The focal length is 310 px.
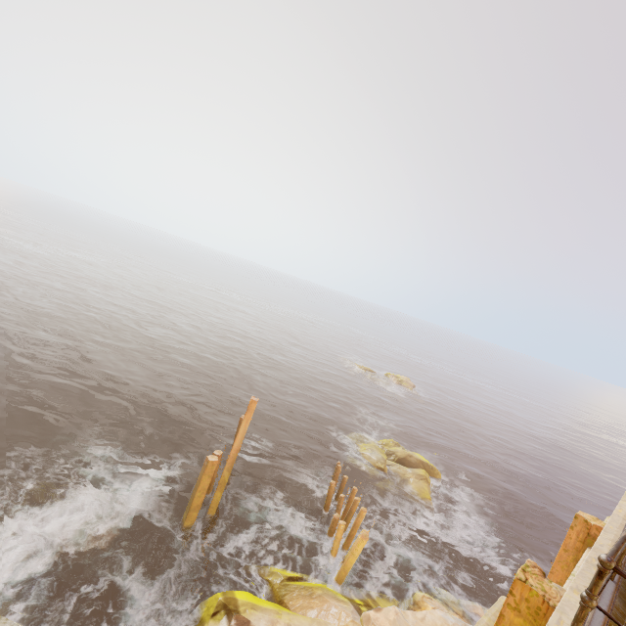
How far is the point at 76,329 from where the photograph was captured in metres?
28.9

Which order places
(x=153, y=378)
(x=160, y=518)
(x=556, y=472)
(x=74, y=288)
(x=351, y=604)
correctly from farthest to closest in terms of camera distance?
(x=74, y=288), (x=556, y=472), (x=153, y=378), (x=160, y=518), (x=351, y=604)

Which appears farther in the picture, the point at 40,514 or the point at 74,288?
the point at 74,288

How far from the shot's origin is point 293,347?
50281 mm

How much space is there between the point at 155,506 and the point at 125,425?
6.36 metres

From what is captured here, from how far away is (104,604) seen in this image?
9445 mm

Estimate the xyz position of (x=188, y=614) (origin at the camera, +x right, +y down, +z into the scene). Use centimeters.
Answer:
(-395, 956, 991)

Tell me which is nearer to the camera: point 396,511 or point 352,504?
point 352,504

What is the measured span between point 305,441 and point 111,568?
13.8 m

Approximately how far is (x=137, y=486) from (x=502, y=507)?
24.4m

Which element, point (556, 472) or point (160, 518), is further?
point (556, 472)

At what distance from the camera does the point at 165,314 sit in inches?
1741

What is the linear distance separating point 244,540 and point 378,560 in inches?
249

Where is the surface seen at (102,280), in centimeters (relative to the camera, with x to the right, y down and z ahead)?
(-3502, -544, 5200)

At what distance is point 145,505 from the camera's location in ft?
41.9

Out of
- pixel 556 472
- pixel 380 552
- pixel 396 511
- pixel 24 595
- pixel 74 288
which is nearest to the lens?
pixel 24 595

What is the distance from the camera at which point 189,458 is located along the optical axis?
17.0 metres

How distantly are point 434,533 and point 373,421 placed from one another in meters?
13.5

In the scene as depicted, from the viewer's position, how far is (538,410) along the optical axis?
227ft

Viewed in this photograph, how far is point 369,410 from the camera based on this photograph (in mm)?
33562

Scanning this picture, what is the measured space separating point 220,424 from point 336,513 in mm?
10740

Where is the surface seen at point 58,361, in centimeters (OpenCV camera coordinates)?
(-1811, 344, 2225)

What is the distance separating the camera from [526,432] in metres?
46.5
